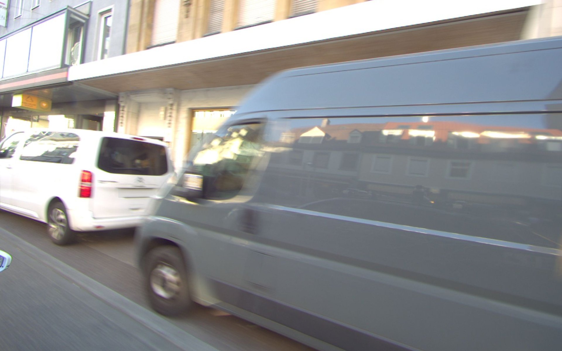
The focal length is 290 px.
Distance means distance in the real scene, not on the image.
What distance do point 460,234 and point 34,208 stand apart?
20.7 feet

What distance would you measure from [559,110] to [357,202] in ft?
3.68

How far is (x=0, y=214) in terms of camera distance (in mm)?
6487

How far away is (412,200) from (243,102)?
1.58 metres

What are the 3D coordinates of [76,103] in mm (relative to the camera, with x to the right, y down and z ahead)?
(-8761, -3253, 12285)

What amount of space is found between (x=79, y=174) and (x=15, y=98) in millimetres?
11512

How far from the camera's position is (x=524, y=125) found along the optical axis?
5.04 feet

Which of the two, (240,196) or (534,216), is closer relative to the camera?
(534,216)

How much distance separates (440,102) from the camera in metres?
1.74

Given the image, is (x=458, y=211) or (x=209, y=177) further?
(x=209, y=177)

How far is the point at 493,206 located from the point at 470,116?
1.64 feet

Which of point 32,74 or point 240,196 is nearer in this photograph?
point 240,196

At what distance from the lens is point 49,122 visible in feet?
48.6

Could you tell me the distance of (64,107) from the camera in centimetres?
1295

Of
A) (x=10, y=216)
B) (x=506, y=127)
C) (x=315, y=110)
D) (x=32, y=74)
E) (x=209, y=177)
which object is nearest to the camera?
(x=506, y=127)

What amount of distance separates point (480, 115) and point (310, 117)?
106 cm

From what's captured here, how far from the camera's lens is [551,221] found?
143 centimetres

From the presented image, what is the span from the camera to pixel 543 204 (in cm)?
146

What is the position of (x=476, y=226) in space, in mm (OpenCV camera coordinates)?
(1070, 229, 1589)

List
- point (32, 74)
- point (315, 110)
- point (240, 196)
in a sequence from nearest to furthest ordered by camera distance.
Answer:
point (315, 110) → point (240, 196) → point (32, 74)

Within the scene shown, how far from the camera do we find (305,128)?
218 centimetres

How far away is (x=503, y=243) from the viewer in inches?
60.1

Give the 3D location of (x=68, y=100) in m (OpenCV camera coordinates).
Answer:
(-8.83, -3.28, 11.90)
